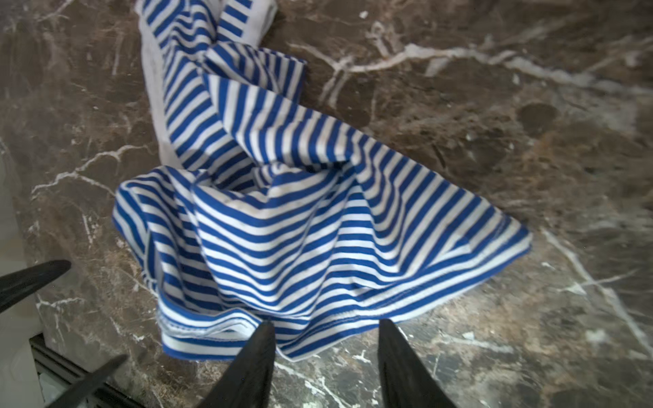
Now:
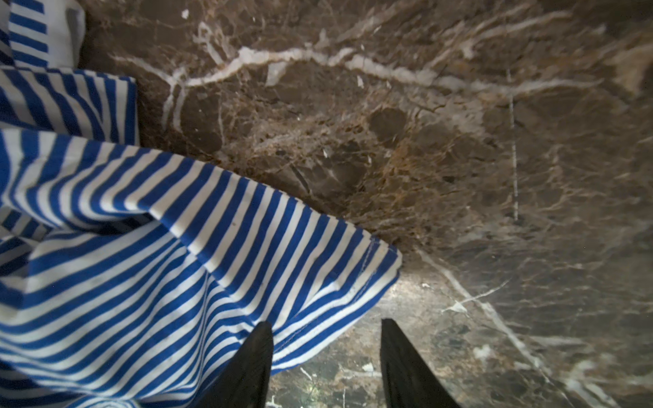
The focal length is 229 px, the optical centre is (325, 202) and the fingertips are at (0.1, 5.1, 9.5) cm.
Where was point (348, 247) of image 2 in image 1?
[481, 219]
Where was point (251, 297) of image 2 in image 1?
[395, 245]
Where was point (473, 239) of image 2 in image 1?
[605, 227]
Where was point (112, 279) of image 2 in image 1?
[304, 205]
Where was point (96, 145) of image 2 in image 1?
[295, 106]
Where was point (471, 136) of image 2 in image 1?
[621, 134]
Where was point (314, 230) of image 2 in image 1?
[448, 201]
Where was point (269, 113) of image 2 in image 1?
[421, 99]
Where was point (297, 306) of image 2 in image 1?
[427, 262]
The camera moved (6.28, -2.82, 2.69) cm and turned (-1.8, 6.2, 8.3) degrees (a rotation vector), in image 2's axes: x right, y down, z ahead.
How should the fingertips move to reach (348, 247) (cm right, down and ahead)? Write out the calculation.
In image 1: (481, 219)
Lens distortion: small
With the camera's turn undone = (481, 219) rotated by (1.8, -6.2, -8.3) degrees = (447, 191)
Shift in x = 447 − 348 = 99 px
Pixels from centre = 447 − 325 = 122 px
Depth = (focal length × move right − pixels from centre × move ahead) ÷ shift = (229 × 6.28 − 122 × 2.69) ÷ 99 = (1438.12 − 328.18) ÷ 99 = 1109.94 ÷ 99 = 11.2 cm
Right of the camera = (x − centre x) × depth ÷ focal length = (348 − 325) × 11.2 ÷ 229 = 1.1 cm
Down from the camera = (y − centre y) × depth ÷ focal length = (247 − 202) × 11.2 ÷ 229 = 2.2 cm
From the fingertips = (right, down, depth) − fingertips = (1.1, 2.2, 11.2) − (0.1, 5.1, 9.5) = (1.0, -2.9, 1.7) cm
Between the fingers? no
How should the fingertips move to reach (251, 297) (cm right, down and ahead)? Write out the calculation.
In image 1: (395, 245)
Lens distortion: small
With the camera's turn undone = (395, 245) rotated by (1.8, -6.2, -8.3) degrees = (373, 228)
Shift in x = 373 − 251 = 122 px
Pixels from centre = 373 − 325 = 48 px
Depth = (focal length × move right − pixels from centre × move ahead) ÷ shift = (229 × 6.28 − 48 × 2.69) ÷ 122 = (1438.12 − 129.12) ÷ 122 = 1309 ÷ 122 = 10.7 cm
Right of the camera ≈ -3.5 cm
Down from the camera ≈ 4.1 cm
From the fingertips = (right, down, depth) − fingertips = (-3.5, 4.1, 10.7) − (0.1, 5.1, 9.5) = (-3.6, -1.0, 1.2) cm
Between the fingers? maybe
